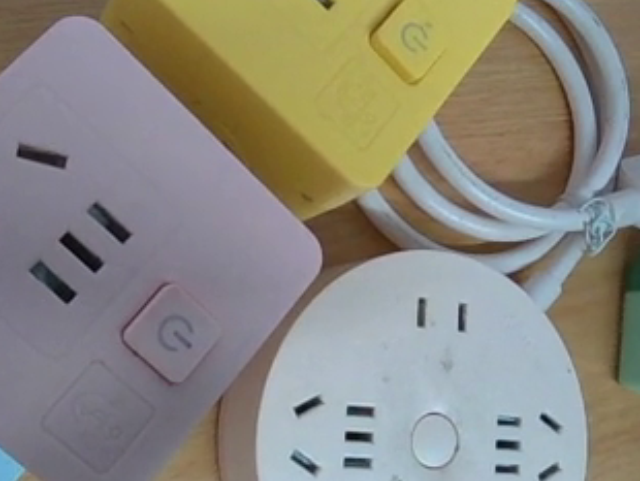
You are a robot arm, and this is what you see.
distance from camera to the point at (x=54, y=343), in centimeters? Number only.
11.7

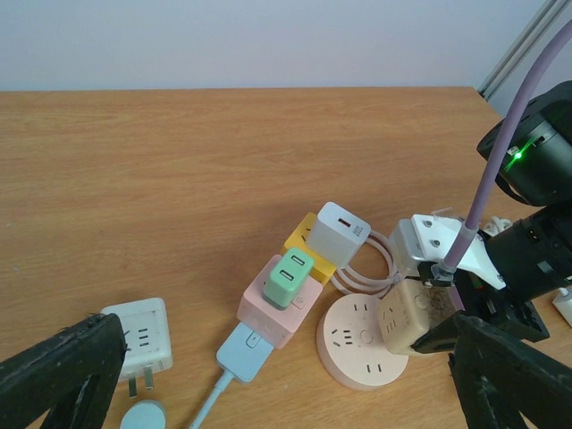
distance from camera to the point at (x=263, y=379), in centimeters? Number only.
36.3

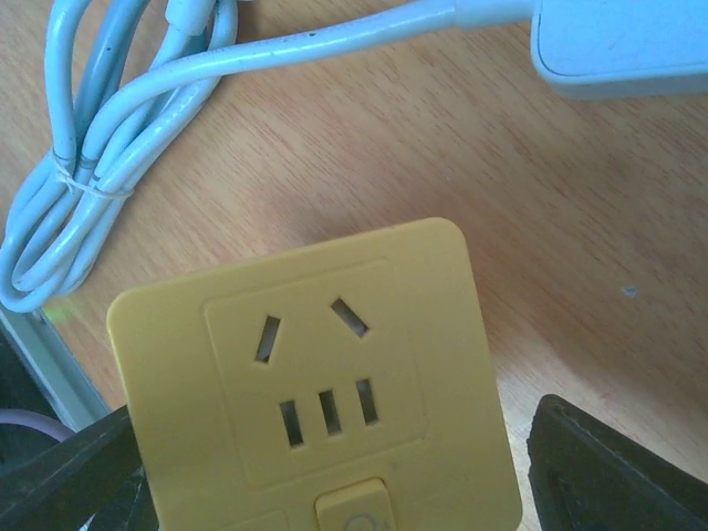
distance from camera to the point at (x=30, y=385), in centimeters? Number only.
23.8

